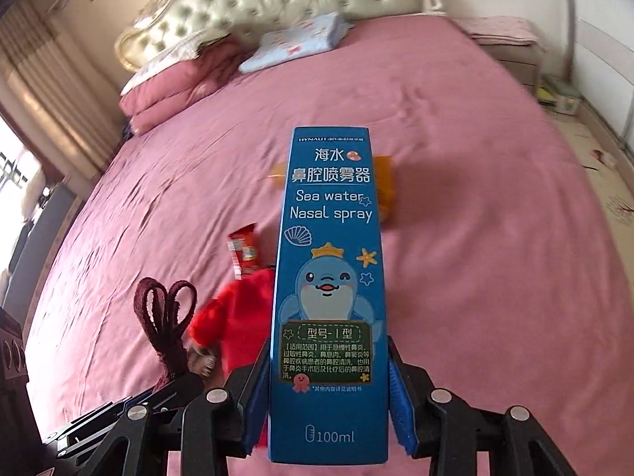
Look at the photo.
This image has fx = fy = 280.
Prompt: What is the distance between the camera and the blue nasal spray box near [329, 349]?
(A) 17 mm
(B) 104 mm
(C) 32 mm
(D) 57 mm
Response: (B)

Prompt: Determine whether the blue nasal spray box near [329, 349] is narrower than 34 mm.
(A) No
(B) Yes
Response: (A)

